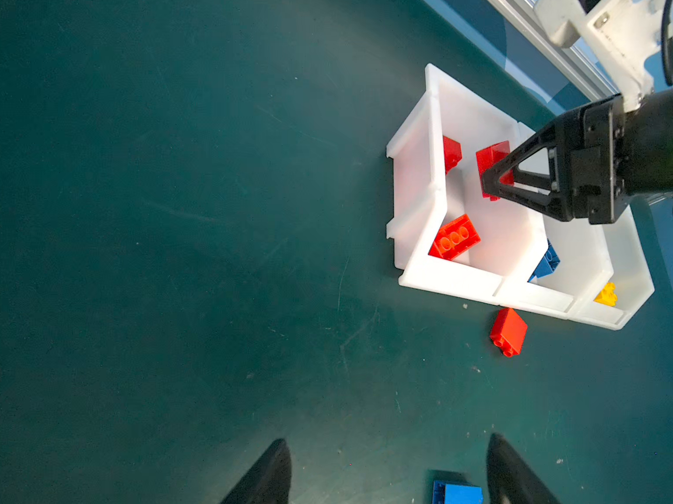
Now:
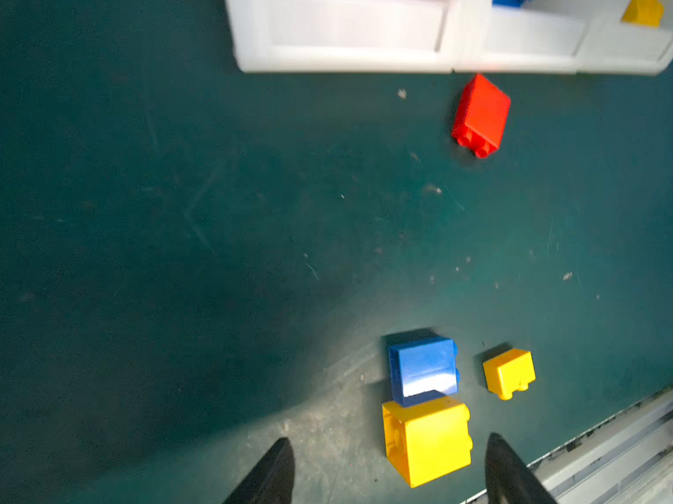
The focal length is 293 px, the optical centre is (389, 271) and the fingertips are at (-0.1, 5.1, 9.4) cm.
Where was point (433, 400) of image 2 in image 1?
out of view
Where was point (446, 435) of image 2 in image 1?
out of view
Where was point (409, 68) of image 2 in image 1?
[476, 299]
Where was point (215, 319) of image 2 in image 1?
[337, 422]
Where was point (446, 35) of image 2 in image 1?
[500, 290]
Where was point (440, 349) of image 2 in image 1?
[472, 493]
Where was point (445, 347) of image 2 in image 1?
[476, 493]
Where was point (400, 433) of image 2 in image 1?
out of view
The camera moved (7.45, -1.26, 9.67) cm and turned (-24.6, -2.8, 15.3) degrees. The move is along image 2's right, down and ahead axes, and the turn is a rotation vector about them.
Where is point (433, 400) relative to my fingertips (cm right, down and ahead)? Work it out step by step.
In image 1: out of view, so can't triangulate
Estimated depth: about 17.0 cm
Right of the camera: about 2.6 cm
Down from the camera: about 6.9 cm
From the fingertips = (right, down, depth) - fingertips = (2.6, 6.9, 17.0) - (-0.1, 5.1, 9.4) = (2.7, 1.8, 7.6) cm
Between the fingers? no
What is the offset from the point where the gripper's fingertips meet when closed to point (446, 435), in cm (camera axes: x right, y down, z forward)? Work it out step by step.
In image 1: out of view, so can't triangulate
Estimated depth: about 15.7 cm
Right of the camera: about 3.1 cm
Down from the camera: about 8.1 cm
From the fingertips = (right, down, depth) - fingertips = (3.1, 8.1, 15.7) - (-0.1, 5.1, 9.4) = (3.2, 3.0, 6.3) cm
Between the fingers? no
